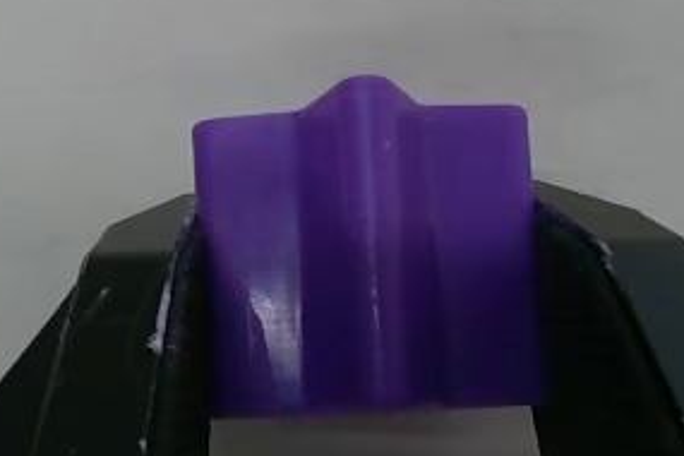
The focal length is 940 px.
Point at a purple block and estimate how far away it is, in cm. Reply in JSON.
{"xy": [363, 214], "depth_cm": 8.2}
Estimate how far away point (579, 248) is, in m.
0.077
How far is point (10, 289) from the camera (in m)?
0.106
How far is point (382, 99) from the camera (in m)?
0.084
